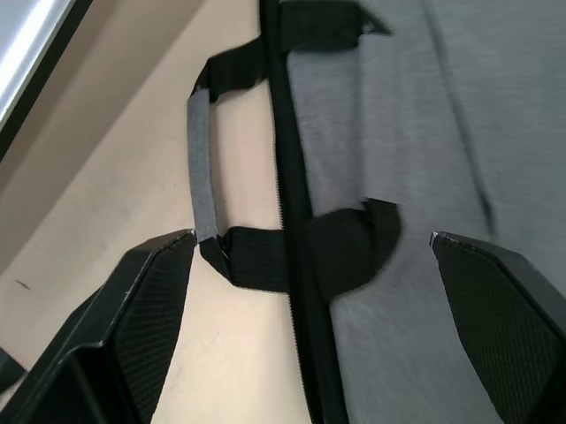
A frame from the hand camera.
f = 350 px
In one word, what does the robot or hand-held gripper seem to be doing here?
Reaching
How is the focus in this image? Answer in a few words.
Soft, with blur on the right
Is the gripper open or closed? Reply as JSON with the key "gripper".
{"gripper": "open"}
Please determine whether point column 493, row 23 is closer to the camera than point column 89, row 320. Yes or no?
no
For this image, determine the depth of the handle near column 202, row 167. No need to be exact.
~0.20 m
